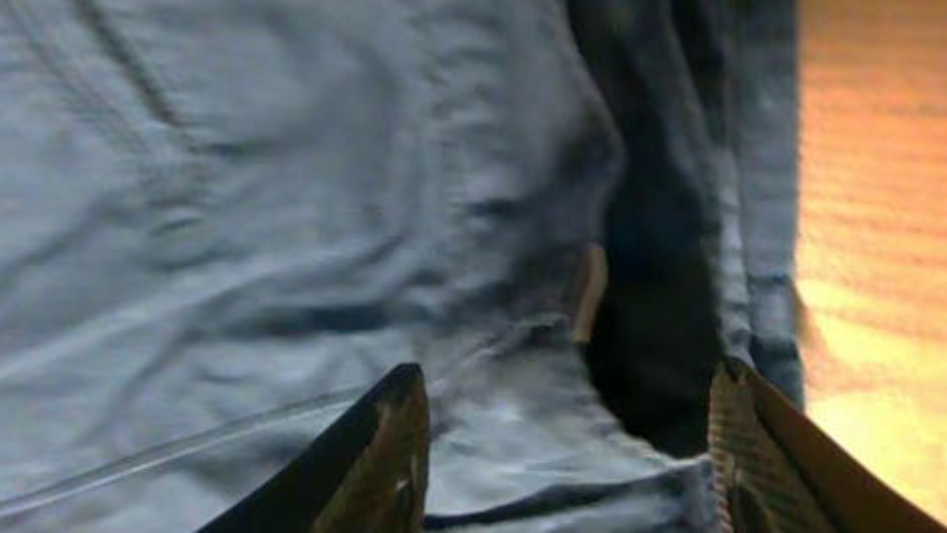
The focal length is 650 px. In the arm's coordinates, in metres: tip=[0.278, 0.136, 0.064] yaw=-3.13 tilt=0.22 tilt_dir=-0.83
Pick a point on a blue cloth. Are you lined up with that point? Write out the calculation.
Blue cloth: pixel (358, 57)
Going straight down, the gripper lands at: (610, 233)
Offset right in the picture ≈ -0.067 m
Offset up in the picture ≈ 0.043 m
Picture right, in the arm's axes = (cos(yaw), sin(yaw)) = (cos(-3.13), sin(-3.13)) = (-1.000, -0.012)
Picture up, in the arm's axes = (-sin(yaw), cos(yaw)) = (0.012, -1.000)
Move = offset right × picture right + offset up × picture up = -0.067 × (-1.000, -0.012) + 0.043 × (0.012, -1.000) = (0.068, -0.042) m
Goal = tip + move = (0.278, 0.136) + (0.068, -0.042) = (0.346, 0.094) m
Distance to move = √(0.068² + (-0.042)²) = 0.080 m
Lined up (within 0.02 m)? 0.080 ≥ 0.02, so no
